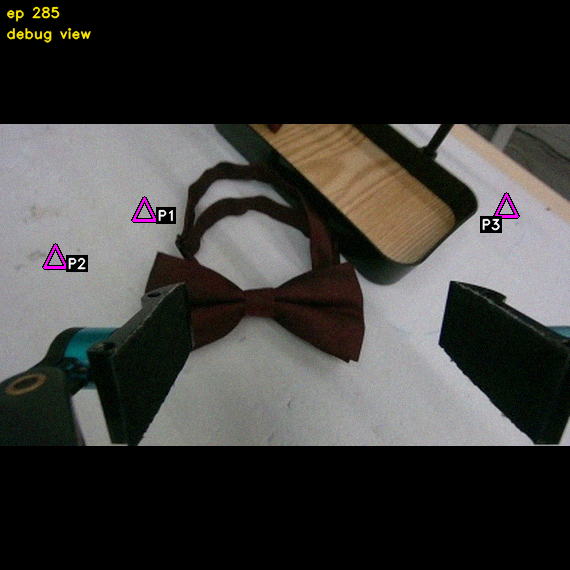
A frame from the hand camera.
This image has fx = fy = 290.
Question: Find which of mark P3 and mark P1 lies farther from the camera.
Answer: mark P3

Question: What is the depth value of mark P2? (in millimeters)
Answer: ~169 mm

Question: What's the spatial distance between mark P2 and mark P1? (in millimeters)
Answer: ~58 mm

